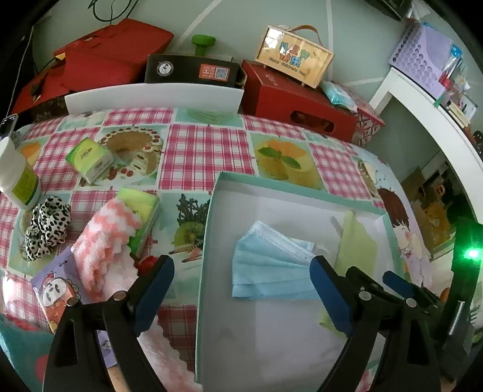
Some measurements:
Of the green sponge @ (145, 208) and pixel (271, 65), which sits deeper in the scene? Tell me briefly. Pixel (271, 65), I'd say.
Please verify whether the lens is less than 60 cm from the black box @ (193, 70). Yes.
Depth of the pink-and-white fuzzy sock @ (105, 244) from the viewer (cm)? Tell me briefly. Somewhere near 11.3 cm.
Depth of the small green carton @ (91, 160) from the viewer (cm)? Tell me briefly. The camera is 16.4 cm from the small green carton @ (91, 160).
